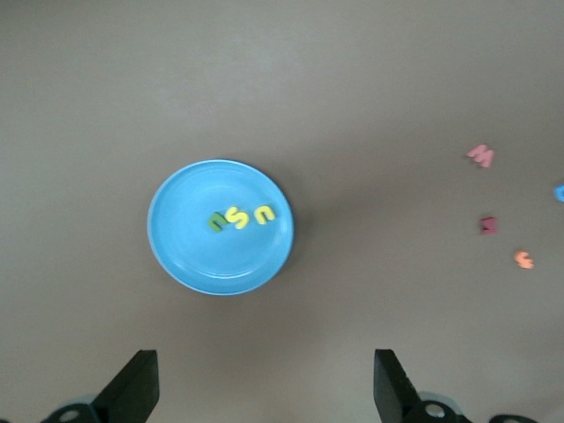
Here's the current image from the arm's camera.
What distance is the dark green letter seen at 217,221 from the camera at in centimetres? 52.2cm.
What depth does the camera see the blue plate seen at 194,234 at in centimetres? 52.5cm.
i need the depth for the surface at 161,92
Report lengths in centimetres. 48.1cm.
How far is the surface at 326,51 from where the picture was taken in centimetres? 47.7cm.
So how far is the blue plate seen at 194,234 from the surface at 461,266 in centimetres? 41.1cm.
Depth of the surface at 428,163 from the viewer in centimetres? 52.0cm.
Give the depth of the surface at 461,266 relative to the camera. Report lengths in centimetres. 56.4cm.
Depth estimate for the surface at 139,192, please. Report lengths in centimetres. 51.3cm.
